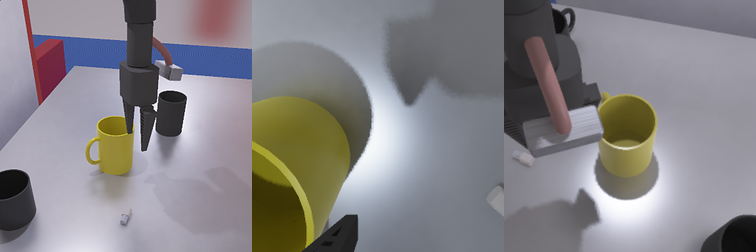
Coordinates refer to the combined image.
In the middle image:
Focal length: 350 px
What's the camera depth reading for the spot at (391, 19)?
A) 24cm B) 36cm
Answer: A
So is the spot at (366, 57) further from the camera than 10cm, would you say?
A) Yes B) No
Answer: A
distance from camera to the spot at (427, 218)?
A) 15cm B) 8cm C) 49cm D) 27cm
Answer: D
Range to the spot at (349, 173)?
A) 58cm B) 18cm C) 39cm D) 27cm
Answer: D
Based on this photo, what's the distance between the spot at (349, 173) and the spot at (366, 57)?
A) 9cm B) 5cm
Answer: A
